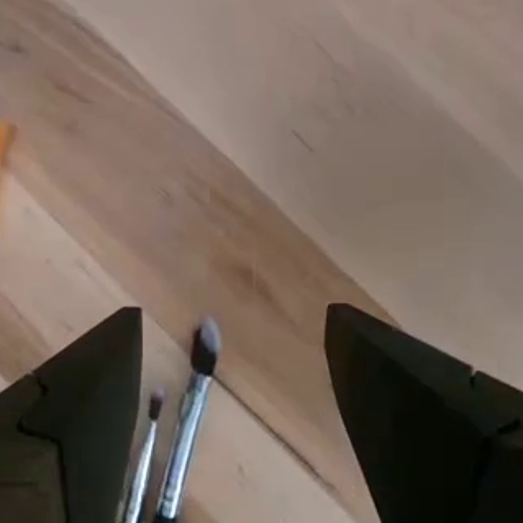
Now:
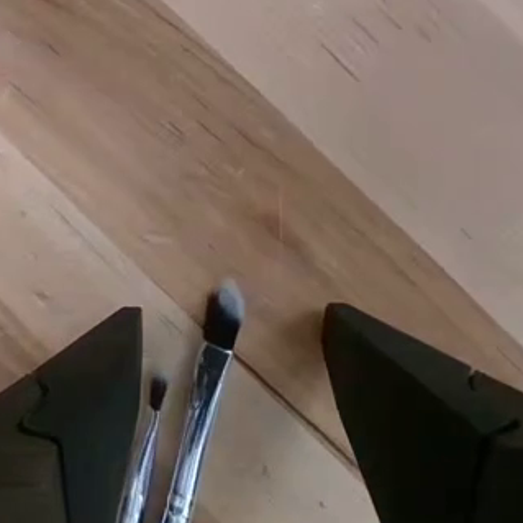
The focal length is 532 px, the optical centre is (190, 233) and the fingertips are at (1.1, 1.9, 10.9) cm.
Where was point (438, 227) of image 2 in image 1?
[384, 278]
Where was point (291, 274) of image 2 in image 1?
[260, 315]
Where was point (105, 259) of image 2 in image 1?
[114, 299]
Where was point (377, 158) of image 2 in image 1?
[334, 221]
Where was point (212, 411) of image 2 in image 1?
[197, 424]
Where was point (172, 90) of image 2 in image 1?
[167, 165]
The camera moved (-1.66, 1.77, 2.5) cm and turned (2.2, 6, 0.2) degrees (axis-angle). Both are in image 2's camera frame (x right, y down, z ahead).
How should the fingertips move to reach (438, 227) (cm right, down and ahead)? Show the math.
In image 1: (384, 278)
Lens distortion: small
Without the rotation = (384, 278) rotated by (-2.2, -6, -0.2) degrees = (324, 296)
Disparity in x = 324 - 438 = -114 px
Pixels from centre = 324 - 190 = 134 px
Depth = (focal length * move right - pixels from centre * move ahead) / disparity = (532 * (-1.66) - 134 * 2.5) / (-114) = (-883.12 - 335) / (-114) = -1218.12 / (-114) = 10.7 cm
Right of the camera = (x - centre x) * depth / focal length = (438 - 190) * 10.7 / 532 = 5.0 cm
Down from the camera = (y - centre y) * depth / focal length = (227 - 233) * 10.7 / 532 = -0.1 cm
Offset = (right, down, depth) - fingertips = (5.0, -0.1, 10.7) - (1.1, 1.9, 10.9) = (3.9, -2.0, -0.2) cm
Between the fingers? no
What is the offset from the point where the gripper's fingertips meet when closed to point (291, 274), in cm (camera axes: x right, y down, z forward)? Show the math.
In image 1: (260, 315)
Lens distortion: small
Without the rotation = (260, 315) rotated by (-2.2, -6, -0.2) degrees = (204, 335)
Disparity in x = 204 - 291 = -87 px
Pixels from centre = 204 - 190 = 14 px
Depth = (focal length * move right - pixels from centre * move ahead) / disparity = (532 * (-1.66) - 14 * 2.5) / (-87) = (-883.12 - 35) / (-87) = -918.12 / (-87) = 10.6 cm
Right of the camera = (x - centre x) * depth / focal length = (291 - 190) * 10.6 / 532 = 2.0 cm
Down from the camera = (y - centre y) * depth / focal length = (274 - 233) * 10.6 / 532 = 0.8 cm
Offset = (right, down, depth) - fingertips = (2.0, 0.8, 10.6) - (1.1, 1.9, 10.9) = (0.9, -1.1, -0.3) cm
Between the fingers? maybe
